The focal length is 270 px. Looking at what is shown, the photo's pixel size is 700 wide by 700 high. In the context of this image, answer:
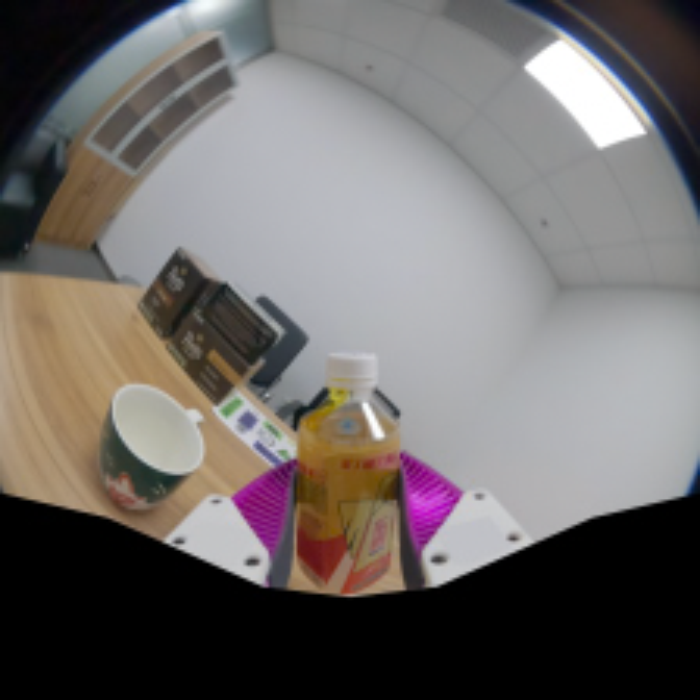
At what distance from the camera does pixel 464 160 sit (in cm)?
164.5

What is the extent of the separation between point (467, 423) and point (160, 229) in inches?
103.54

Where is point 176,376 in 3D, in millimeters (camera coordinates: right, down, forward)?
(-295, 47, 390)

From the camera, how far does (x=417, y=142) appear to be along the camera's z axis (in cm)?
156.9

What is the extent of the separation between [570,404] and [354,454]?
1.705 m

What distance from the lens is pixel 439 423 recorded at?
184.4cm

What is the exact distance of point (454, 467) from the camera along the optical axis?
164.7 centimetres

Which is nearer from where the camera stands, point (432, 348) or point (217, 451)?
point (217, 451)

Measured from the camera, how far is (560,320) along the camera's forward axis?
1725mm

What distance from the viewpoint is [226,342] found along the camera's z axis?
16.62 inches

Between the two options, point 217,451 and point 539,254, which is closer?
point 217,451

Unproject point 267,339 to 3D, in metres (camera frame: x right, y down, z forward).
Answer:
(-0.139, -0.015, 0.434)

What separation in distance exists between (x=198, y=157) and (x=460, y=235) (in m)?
2.001

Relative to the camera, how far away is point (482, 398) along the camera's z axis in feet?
6.181

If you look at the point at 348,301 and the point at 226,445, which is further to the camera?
the point at 348,301

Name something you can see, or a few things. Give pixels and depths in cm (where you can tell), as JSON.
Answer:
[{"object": "green mug", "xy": [148, 448], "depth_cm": 18.6}, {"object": "wooden counter", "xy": [64, 360]}]

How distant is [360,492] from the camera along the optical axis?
0.105 metres

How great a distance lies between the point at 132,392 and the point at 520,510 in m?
1.533
